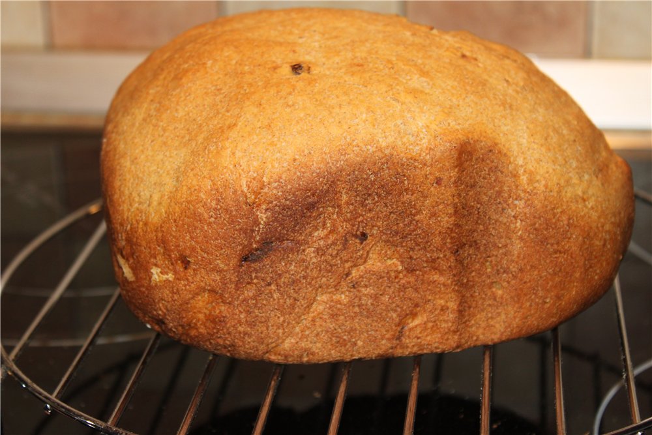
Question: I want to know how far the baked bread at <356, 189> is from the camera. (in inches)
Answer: Approximately 15.0in.

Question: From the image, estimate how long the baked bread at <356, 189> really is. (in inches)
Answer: Approximately 7.5in.

